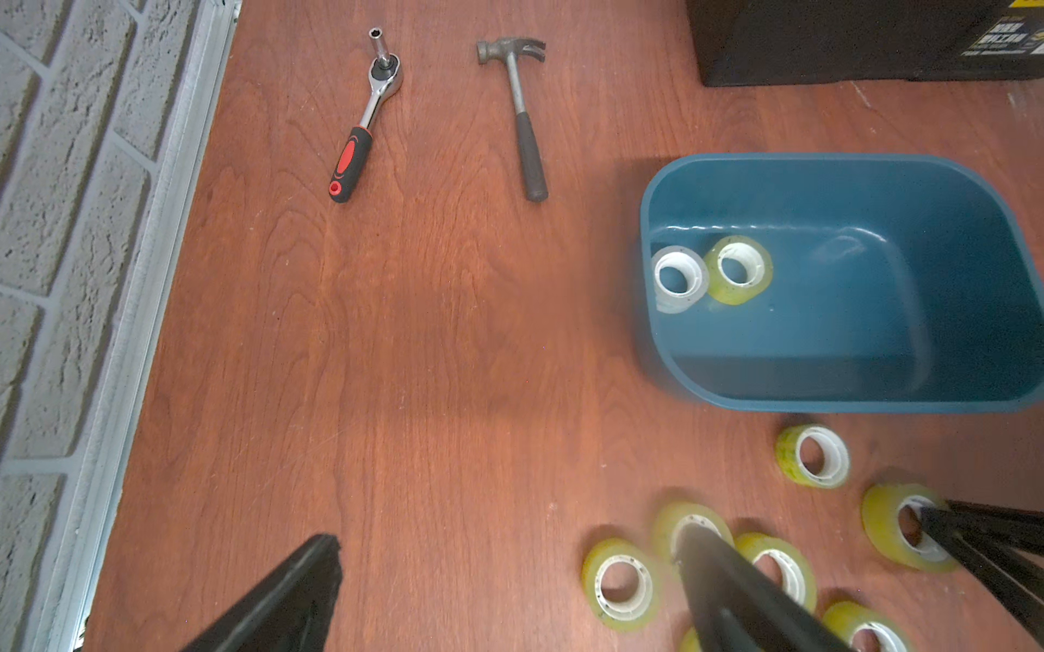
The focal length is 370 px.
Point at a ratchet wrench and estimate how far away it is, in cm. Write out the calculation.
Location: (386, 75)
Opposite edges: (348, 197), (387, 49)
Size in the image = sqrt((387 - 348)**2 + (197 - 49)**2) = 153 px
True size ~ 14.4 cm
Depth = focal length * true size / size in the image = 370 * 14.4 / 153 = 34.8 cm
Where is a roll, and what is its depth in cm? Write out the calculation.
Location: (734, 248)
Opposite edges: (736, 236), (742, 302)
Size in the image = sqrt((742 - 736)**2 + (302 - 236)**2) = 66 px
True size ~ 4.9 cm
Depth = focal length * true size / size in the image = 370 * 4.9 / 66 = 27.5 cm
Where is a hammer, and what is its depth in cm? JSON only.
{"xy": [505, 48], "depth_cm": 35.3}
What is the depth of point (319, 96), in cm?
35.9
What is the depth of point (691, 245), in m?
0.307
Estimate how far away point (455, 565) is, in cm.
25.2
